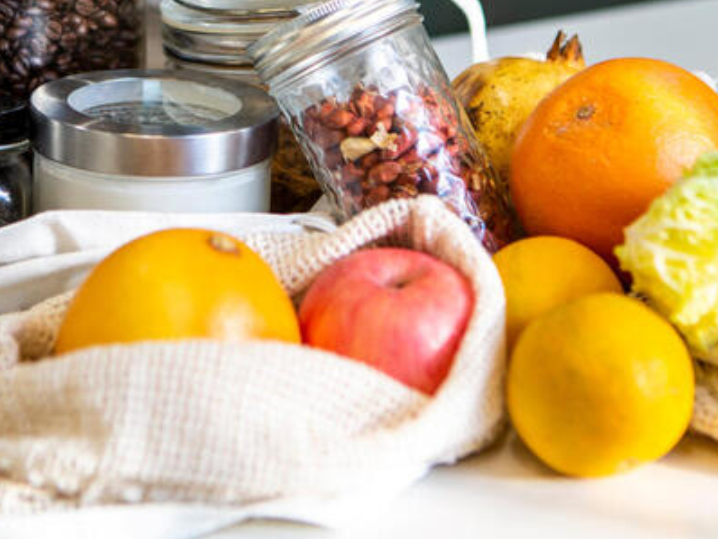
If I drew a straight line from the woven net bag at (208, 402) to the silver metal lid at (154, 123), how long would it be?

8.1 in

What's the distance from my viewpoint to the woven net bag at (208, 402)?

38.4 in

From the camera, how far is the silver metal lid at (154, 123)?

45.1 in

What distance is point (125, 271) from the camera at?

40.2 in

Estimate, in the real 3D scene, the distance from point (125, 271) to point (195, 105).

6.7 in

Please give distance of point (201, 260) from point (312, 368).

2.8 in

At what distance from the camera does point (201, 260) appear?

40.4 in

